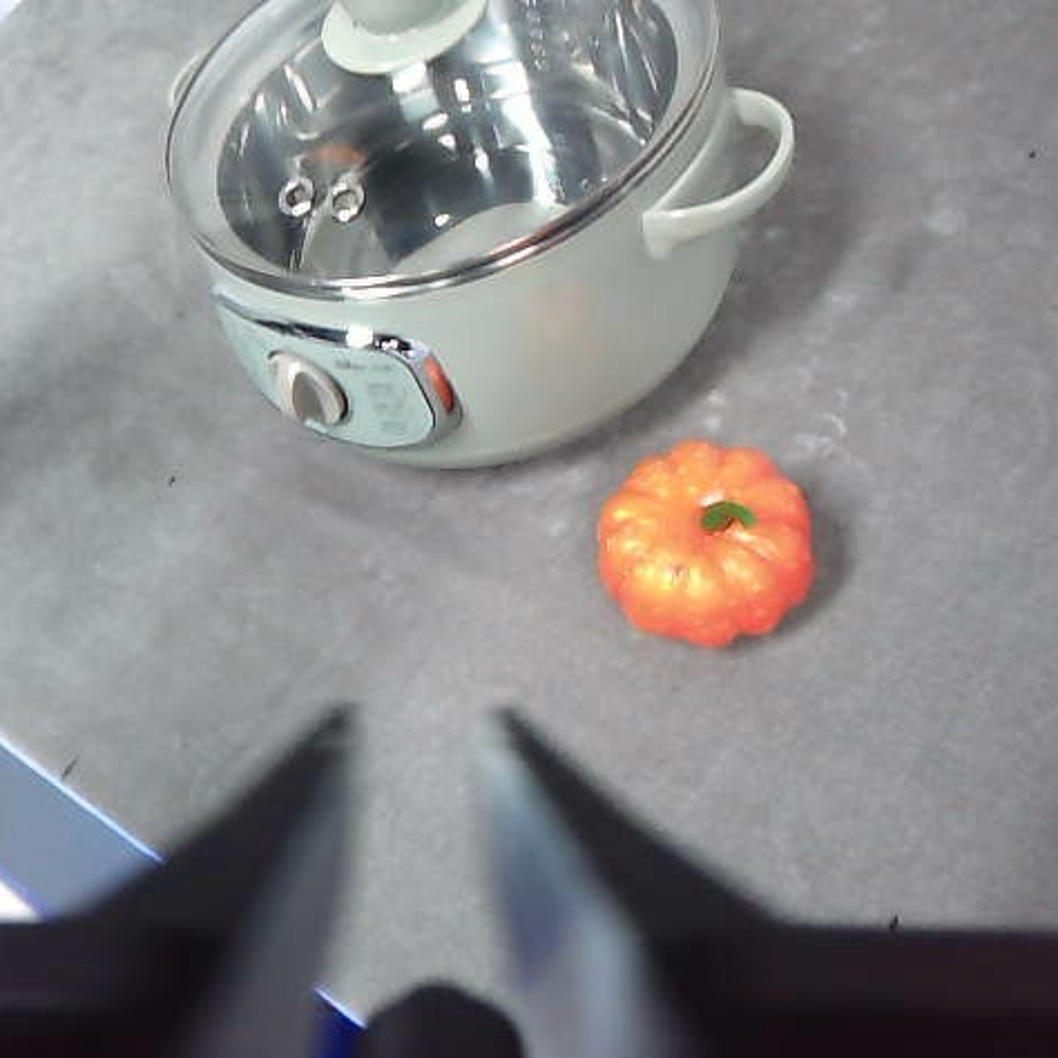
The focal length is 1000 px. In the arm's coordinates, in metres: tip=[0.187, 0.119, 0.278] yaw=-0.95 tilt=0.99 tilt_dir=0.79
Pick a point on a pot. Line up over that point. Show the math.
Pot: pixel (516, 335)
Where the gripper would land: (600, 1033)
Offset right in the picture ≈ -0.001 m
Offset up in the picture ≈ 0.229 m
Picture right, in the arm's axes = (cos(yaw), sin(yaw)) = (cos(-0.95), sin(-0.95)) = (0.582, -0.813)
Picture up, in the arm's axes = (-sin(yaw), cos(yaw)) = (0.813, 0.582)
Move = offset right · picture right + offset up · picture up = -0.001 · (0.582, -0.813) + 0.229 · (0.813, 0.582) = (0.186, 0.134) m
Goal = tip + move = (0.187, 0.119) + (0.186, 0.134) = (0.373, 0.253) m
Distance to move = √(0.186² + 0.134²) = 0.229 m
Lined up before the move (within 0.02 m)? 0.229 ≥ 0.02, so no
